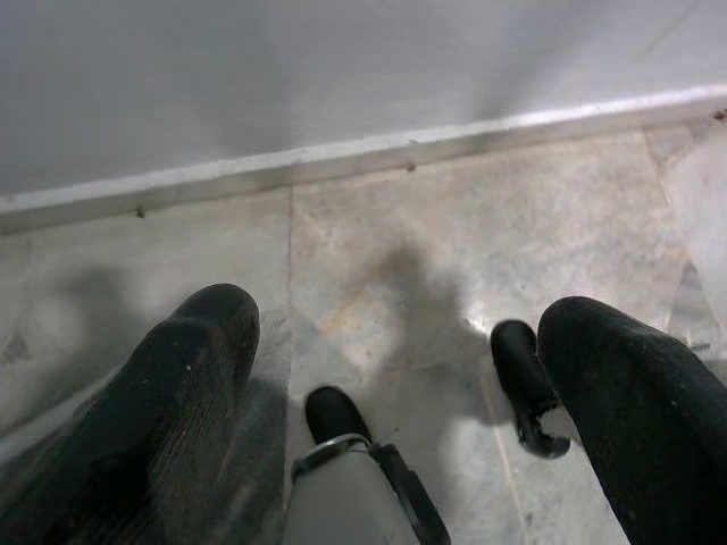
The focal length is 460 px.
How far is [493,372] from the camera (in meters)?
0.66

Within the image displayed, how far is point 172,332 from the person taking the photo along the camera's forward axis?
75 mm

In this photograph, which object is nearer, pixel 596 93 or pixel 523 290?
pixel 596 93

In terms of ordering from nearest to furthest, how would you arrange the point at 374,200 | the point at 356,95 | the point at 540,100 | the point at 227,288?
the point at 227,288
the point at 356,95
the point at 540,100
the point at 374,200

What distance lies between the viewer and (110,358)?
63.2cm

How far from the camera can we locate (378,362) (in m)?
0.65

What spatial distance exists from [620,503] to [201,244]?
640 millimetres

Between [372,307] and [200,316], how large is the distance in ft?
1.90

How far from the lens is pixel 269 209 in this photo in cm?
66.0

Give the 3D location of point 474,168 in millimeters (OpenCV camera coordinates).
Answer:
(159, -153, 694)

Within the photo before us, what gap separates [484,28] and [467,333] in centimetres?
40.5

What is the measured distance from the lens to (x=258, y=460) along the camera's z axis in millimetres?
621

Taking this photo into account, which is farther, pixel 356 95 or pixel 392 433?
pixel 392 433

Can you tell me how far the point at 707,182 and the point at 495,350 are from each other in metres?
0.44

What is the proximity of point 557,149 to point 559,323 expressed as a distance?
2.278 ft

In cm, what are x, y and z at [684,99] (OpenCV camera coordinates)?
(44.8, -24.3, 65.1)

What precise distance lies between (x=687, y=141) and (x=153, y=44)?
78.0 centimetres

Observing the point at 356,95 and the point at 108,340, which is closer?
the point at 356,95

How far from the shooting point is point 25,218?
0.60m

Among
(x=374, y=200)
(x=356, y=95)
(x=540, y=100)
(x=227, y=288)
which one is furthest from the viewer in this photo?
(x=374, y=200)

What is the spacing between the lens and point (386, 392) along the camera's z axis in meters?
0.65

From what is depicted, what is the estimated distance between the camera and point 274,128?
1.670 feet

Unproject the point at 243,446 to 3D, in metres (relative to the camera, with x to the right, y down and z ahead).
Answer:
(-0.169, 0.239, 0.622)
